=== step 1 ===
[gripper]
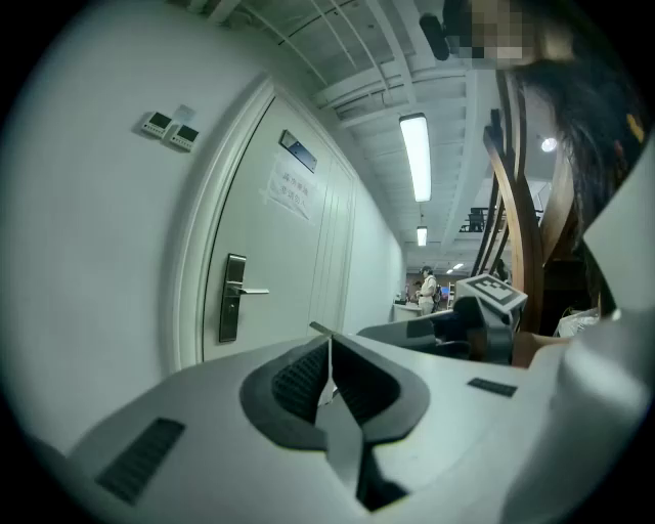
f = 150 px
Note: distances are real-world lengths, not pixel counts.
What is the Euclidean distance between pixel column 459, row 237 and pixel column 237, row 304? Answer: Approximately 504.5 centimetres.
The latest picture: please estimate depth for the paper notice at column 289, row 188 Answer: The camera is 73.6 centimetres from the paper notice at column 289, row 188.
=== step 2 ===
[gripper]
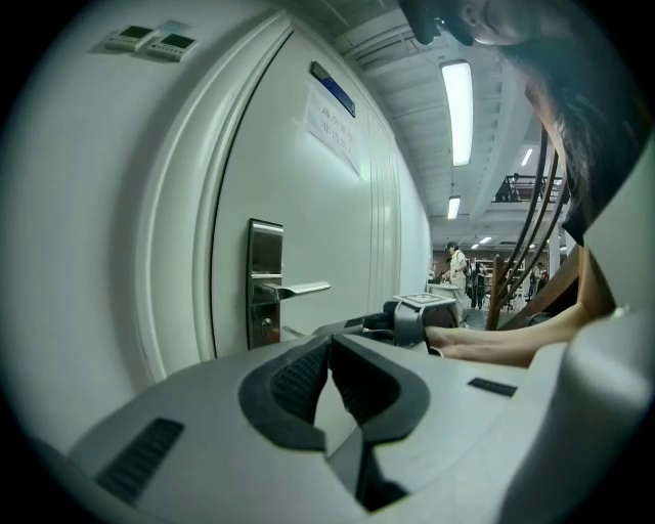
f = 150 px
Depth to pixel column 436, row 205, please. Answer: Looks like 301.0 centimetres.
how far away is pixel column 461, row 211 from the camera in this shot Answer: Pixel column 461, row 211 sits about 303.0 centimetres away.
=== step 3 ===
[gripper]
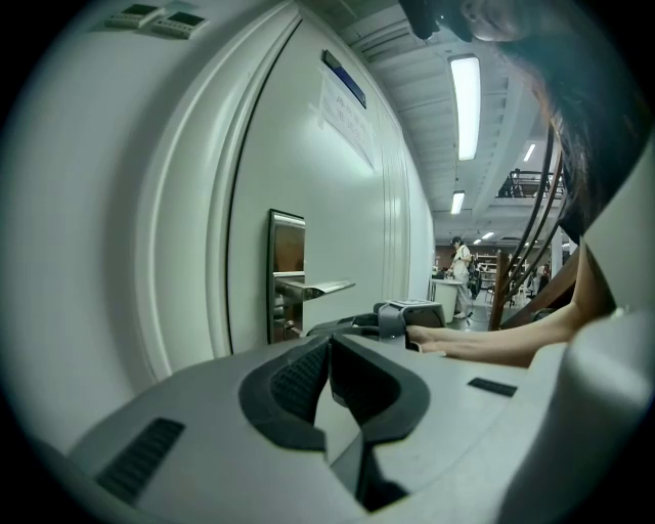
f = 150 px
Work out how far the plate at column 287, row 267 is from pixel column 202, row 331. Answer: They're about 15.4 centimetres apart.
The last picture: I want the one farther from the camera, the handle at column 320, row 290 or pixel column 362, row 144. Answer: My answer is pixel column 362, row 144.
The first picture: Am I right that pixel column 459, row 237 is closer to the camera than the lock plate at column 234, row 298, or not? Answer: no
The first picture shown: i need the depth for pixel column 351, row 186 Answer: The depth is 130.4 centimetres.
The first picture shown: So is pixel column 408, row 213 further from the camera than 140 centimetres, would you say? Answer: yes
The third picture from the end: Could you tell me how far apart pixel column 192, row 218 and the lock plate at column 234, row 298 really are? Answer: The distance is about 31.4 centimetres.
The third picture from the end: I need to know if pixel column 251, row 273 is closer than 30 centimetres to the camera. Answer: no
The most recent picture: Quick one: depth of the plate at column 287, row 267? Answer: It's 25.2 centimetres away.
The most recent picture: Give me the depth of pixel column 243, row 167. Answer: Roughly 19.2 centimetres.
